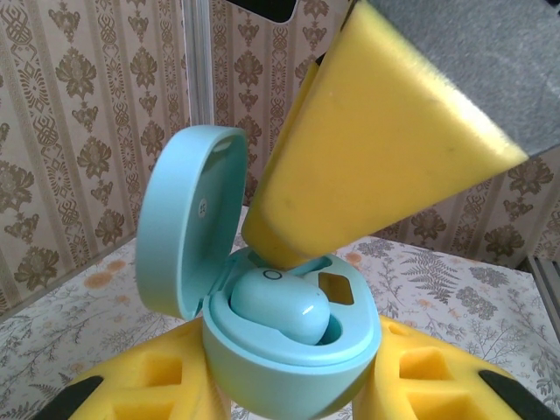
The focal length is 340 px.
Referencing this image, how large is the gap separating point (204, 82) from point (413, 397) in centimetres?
79.3

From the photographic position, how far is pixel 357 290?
8.8 centimetres

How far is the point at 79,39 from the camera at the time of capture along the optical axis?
1.678 ft

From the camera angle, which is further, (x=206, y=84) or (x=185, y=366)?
(x=206, y=84)

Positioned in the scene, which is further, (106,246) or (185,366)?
(106,246)

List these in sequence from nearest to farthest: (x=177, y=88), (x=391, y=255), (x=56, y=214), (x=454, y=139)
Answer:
(x=454, y=139), (x=56, y=214), (x=391, y=255), (x=177, y=88)

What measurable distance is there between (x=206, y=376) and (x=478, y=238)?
73.0cm

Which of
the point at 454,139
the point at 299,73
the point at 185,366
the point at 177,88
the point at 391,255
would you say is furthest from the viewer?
the point at 177,88

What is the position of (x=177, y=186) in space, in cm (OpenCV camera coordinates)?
(-2.0, -0.5, 6.5)

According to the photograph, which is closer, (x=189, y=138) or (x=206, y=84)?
(x=189, y=138)

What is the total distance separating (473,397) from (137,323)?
0.480 meters

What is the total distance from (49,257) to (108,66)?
32.8 centimetres

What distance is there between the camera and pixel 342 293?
0.288 feet

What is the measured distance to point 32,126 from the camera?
1.567 ft

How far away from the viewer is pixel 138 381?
69 mm

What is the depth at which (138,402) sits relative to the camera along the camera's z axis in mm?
60

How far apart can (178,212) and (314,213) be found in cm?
2.6

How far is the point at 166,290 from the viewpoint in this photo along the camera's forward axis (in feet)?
0.227

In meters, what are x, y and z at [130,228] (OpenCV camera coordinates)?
(-0.311, 0.037, 0.695)

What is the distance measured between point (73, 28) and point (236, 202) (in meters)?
0.560

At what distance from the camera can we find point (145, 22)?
61.6 cm

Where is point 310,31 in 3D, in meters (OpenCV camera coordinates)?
(0.052, -0.341, 0.647)

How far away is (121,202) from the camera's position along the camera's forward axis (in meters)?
0.656
